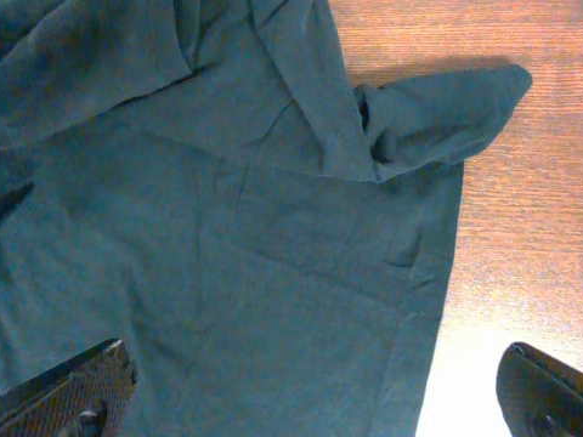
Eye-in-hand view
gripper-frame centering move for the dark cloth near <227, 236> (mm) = left: 69, down: 70
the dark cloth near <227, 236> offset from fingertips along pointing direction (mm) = 201
